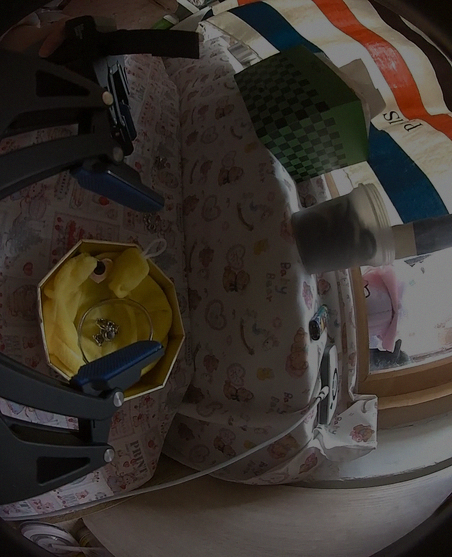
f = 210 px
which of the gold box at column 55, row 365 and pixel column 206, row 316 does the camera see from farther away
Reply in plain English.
It's pixel column 206, row 316.

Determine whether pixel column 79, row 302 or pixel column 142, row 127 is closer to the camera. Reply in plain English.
Pixel column 79, row 302, by the look of it.

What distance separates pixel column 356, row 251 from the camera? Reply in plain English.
About 17.9 centimetres from the camera.

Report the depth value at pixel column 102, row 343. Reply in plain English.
14.7 centimetres.

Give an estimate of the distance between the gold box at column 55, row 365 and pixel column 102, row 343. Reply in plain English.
Roughly 5.2 centimetres.

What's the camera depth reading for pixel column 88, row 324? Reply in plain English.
14.5 centimetres from the camera.

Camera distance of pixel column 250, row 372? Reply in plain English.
It's about 20.6 centimetres away.

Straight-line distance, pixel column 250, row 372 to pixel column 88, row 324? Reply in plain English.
That's roughly 16.2 centimetres.

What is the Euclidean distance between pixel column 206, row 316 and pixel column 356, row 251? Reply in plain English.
About 18.6 centimetres, straight-line.

